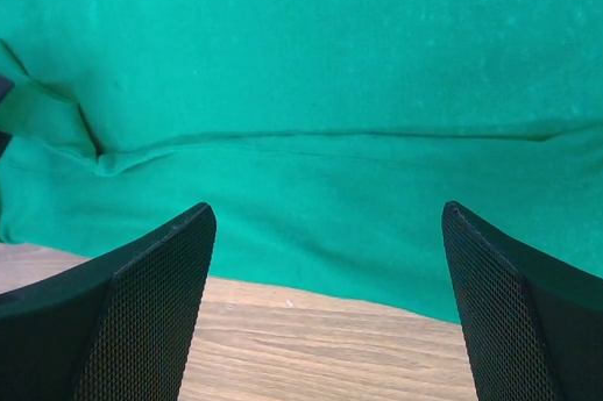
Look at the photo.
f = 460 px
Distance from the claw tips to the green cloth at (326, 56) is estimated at 12.4 cm.
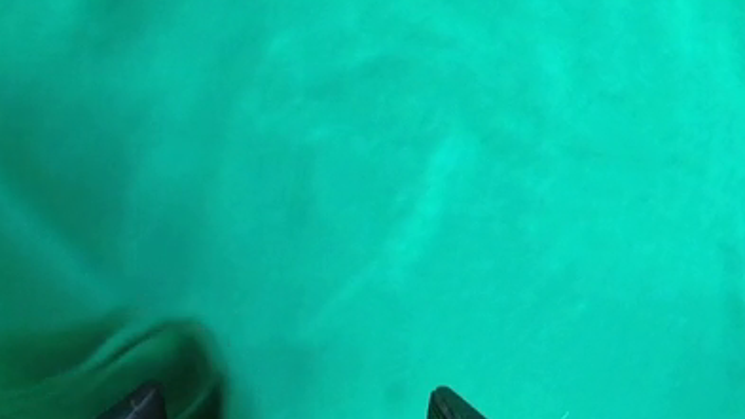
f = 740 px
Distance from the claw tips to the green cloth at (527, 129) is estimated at 13.1 cm.
